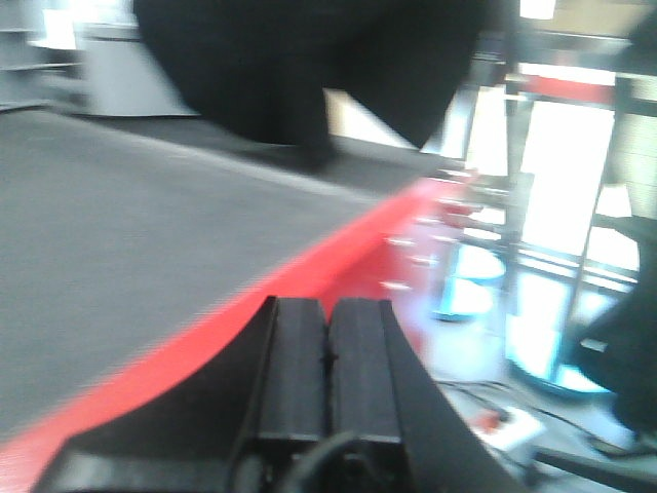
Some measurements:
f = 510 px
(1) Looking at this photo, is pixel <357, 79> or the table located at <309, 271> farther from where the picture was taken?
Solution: Pixel <357, 79>.
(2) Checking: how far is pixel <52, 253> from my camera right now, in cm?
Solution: 47.7 cm.
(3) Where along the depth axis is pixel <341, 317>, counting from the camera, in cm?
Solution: 10.6 cm.
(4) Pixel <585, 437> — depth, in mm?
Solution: 1429 mm.
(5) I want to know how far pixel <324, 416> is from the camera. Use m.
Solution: 0.080 m.
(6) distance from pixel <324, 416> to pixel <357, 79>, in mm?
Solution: 742 mm.
